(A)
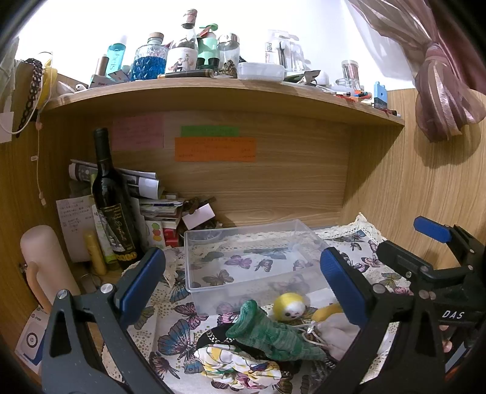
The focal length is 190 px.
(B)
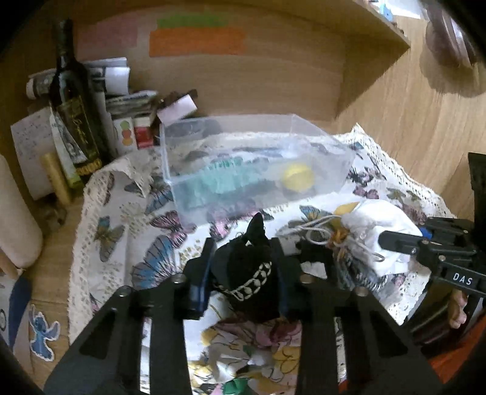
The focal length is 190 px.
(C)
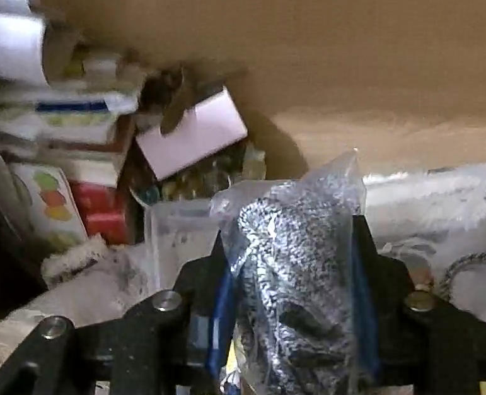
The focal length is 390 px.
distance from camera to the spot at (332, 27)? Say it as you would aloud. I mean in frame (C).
Twenty-nine centimetres
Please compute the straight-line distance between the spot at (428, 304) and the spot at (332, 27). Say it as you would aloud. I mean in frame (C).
Twenty-seven centimetres
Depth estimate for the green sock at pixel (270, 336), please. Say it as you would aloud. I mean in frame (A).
Fifteen centimetres
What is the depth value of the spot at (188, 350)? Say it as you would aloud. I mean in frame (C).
Eight centimetres
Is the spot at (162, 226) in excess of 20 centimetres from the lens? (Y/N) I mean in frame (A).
Y
